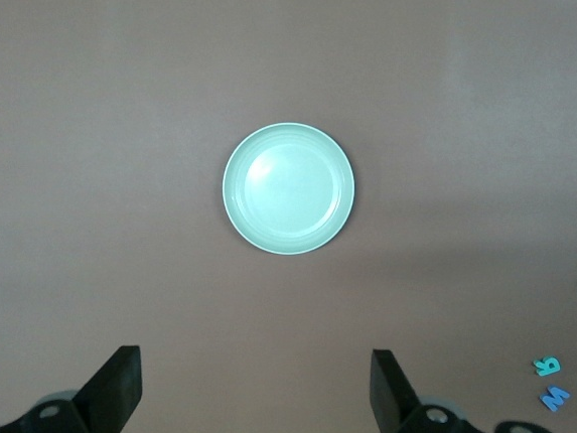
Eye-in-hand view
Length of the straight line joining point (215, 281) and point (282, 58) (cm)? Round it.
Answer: Approximately 37 centimetres
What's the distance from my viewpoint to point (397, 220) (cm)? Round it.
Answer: Approximately 62 centimetres
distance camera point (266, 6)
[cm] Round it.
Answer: Approximately 59 centimetres
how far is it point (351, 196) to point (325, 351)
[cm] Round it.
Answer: Approximately 26 centimetres
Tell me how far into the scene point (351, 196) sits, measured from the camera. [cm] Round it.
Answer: Approximately 59 centimetres
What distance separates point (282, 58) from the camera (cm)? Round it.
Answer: Approximately 60 centimetres
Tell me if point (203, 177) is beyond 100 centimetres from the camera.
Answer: No
